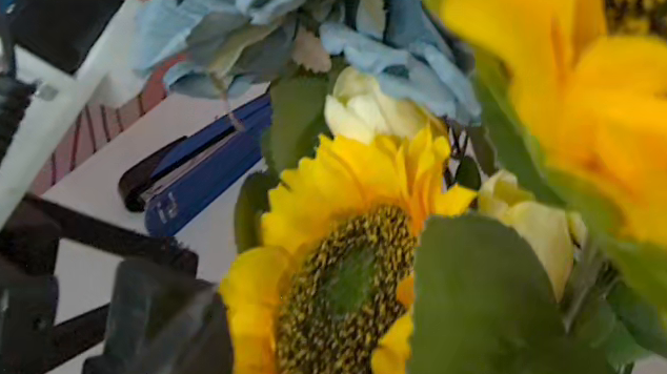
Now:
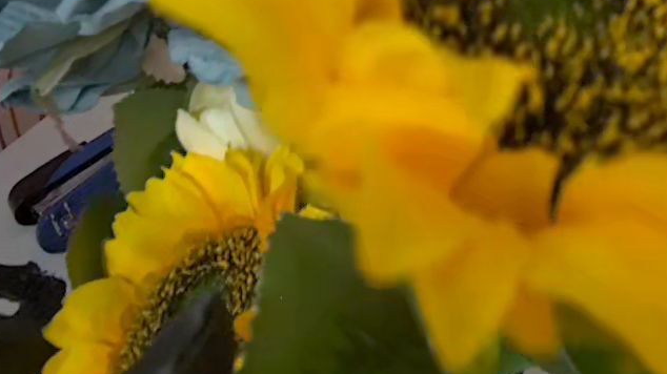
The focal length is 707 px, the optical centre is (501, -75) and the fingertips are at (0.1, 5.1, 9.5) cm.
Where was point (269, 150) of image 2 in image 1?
[411, 136]
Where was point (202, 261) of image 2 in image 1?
[351, 234]
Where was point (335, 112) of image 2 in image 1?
[573, 110]
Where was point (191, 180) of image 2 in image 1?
[340, 161]
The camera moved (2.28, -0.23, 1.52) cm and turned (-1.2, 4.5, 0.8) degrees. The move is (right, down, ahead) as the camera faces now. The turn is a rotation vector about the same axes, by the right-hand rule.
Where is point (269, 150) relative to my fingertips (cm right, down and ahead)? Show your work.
In image 1: (411, 136)
Lens distortion: small
With the camera's turn undone = (411, 136) rotated by (1.2, -4.5, -0.8) degrees = (358, 124)
Shift in x = 358 - 269 = 89 px
Pixels from centre = 358 - 501 = -143 px
Depth = (focal length * move right - pixels from centre * move ahead) / shift = (707 * 2.28 - (-143) * 1.52) / 89 = (1611.96 - (-217.36)) / 89 = 1829.32 / 89 = 20.6 cm
Right of the camera: about -6.7 cm
Down from the camera: about 6.1 cm
Offset = (right, down, depth) - fingertips = (-6.7, 6.1, 20.6) - (0.1, 5.1, 9.5) = (-6.8, 1.0, 11.1) cm
Between the fingers? no
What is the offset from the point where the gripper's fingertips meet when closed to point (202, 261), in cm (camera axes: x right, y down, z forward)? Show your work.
In image 1: (351, 234)
Lens distortion: small
With the camera's turn undone = (351, 234) rotated by (1.2, -4.5, -0.8) degrees = (298, 225)
Shift in x = 298 - 202 = 96 px
Pixels from centre = 298 - 501 = -203 px
Depth = (focal length * move right - pixels from centre * move ahead) / shift = (707 * 2.28 - (-203) * 1.52) / 96 = (1611.96 - (-308.56)) / 96 = 1920.52 / 96 = 20.0 cm
Right of the camera: about -8.4 cm
Down from the camera: about 8.9 cm
Offset = (right, down, depth) - fingertips = (-8.4, 8.9, 20.0) - (0.1, 5.1, 9.5) = (-8.5, 3.8, 10.5) cm
Between the fingers? no
